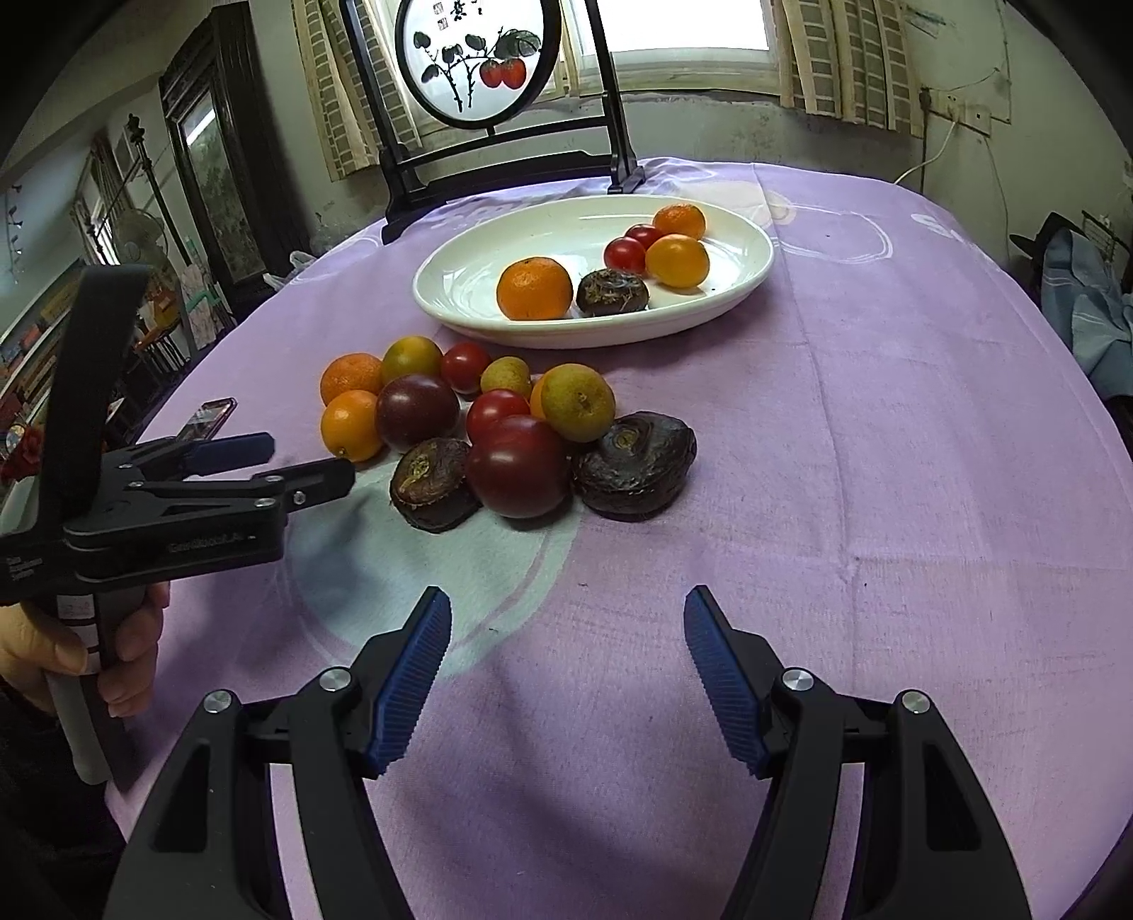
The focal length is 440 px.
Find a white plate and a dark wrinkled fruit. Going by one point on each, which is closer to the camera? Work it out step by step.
White plate: at (454, 285), depth ≈ 29.9 cm
Dark wrinkled fruit: at (631, 474), depth ≈ 14.9 cm
Comparison: 14.9 < 29.9
Closer: dark wrinkled fruit
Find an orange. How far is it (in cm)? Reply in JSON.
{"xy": [537, 289], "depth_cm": 22.4}
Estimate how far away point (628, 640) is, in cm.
13.2
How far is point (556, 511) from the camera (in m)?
0.170
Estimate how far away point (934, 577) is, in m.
0.114
